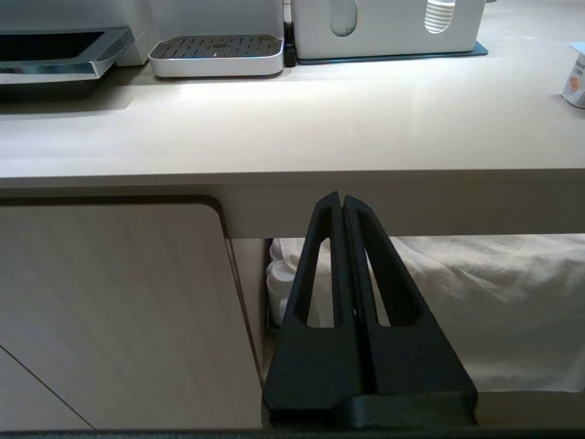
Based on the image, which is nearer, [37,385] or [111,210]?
[111,210]

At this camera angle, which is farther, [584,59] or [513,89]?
[513,89]

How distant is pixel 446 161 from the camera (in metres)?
0.400

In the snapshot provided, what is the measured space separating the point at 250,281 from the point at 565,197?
1.406ft

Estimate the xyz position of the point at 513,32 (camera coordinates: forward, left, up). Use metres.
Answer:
(0.674, -0.385, 0.326)

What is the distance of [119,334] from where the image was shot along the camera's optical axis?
61.5cm

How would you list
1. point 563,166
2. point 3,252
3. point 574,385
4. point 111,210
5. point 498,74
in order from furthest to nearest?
point 574,385
point 498,74
point 3,252
point 111,210
point 563,166

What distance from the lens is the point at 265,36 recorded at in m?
0.609

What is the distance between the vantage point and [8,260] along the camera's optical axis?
0.499m

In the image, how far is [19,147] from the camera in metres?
0.455

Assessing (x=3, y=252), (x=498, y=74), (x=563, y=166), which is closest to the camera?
(x=563, y=166)

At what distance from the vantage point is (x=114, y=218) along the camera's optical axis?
442mm

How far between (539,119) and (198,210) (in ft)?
1.332

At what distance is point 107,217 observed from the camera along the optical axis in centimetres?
44.1

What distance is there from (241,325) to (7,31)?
1.740 feet

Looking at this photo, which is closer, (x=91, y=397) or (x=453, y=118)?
(x=453, y=118)

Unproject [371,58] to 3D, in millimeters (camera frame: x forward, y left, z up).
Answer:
(599, -120, 245)

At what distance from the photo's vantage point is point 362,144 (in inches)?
16.92

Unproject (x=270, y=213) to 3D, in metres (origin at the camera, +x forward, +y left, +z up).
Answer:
(0.444, 0.024, 0.007)

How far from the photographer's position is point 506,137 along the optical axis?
42.8cm

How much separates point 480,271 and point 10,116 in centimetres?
75.6

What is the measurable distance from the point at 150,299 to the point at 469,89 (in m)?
0.513

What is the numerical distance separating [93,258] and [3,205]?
0.107 metres
